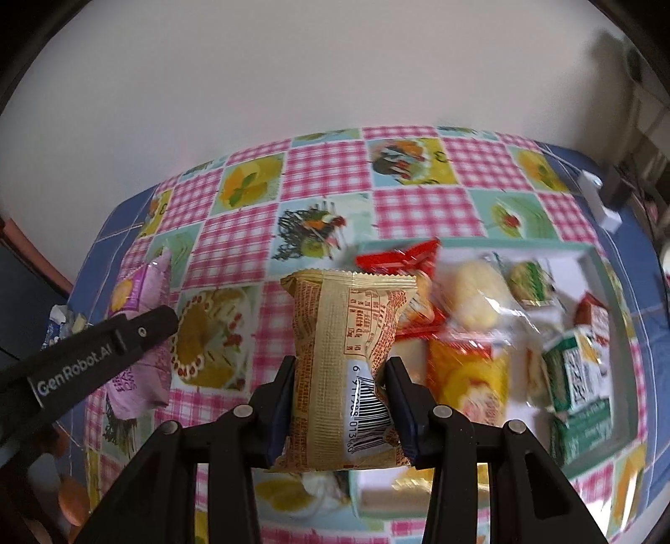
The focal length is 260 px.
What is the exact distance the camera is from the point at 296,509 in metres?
0.156

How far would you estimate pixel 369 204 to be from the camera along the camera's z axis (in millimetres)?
298

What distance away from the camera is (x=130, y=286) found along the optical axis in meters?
0.114

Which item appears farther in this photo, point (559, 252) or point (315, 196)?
point (315, 196)

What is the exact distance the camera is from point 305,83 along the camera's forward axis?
31.0cm

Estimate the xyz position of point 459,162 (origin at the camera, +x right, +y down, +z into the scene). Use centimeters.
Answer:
(17.7, -19.6, 31.4)

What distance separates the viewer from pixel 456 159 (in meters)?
0.316

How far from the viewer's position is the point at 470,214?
0.884 feet

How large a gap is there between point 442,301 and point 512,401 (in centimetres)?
11.0

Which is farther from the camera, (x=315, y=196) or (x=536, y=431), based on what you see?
(x=315, y=196)

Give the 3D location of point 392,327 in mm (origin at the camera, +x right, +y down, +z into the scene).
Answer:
(22, 14, 104)

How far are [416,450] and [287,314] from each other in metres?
0.199

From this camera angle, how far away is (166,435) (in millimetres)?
56

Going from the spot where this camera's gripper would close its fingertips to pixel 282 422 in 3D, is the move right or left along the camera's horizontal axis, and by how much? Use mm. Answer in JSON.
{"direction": "left", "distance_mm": 20}

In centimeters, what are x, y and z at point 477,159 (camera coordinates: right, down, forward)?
(21.1, -20.7, 31.4)

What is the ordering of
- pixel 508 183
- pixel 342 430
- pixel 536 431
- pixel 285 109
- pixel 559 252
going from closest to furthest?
pixel 342 430, pixel 536 431, pixel 559 252, pixel 508 183, pixel 285 109

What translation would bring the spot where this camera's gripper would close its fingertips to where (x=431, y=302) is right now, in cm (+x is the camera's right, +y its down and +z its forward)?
(6.8, -3.1, 5.7)

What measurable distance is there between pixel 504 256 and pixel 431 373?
0.483ft

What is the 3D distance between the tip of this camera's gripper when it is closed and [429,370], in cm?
9.5

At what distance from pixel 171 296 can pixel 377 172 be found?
32.3 centimetres

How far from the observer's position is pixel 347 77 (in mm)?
302

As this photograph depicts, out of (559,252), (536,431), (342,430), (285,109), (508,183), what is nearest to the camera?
(342,430)

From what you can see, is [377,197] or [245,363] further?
[377,197]

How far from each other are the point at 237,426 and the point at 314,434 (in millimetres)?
27

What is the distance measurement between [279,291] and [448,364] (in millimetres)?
175

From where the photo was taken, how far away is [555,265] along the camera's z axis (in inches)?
8.50

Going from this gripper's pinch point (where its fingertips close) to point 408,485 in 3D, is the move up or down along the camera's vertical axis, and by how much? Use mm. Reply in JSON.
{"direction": "down", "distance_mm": 111}
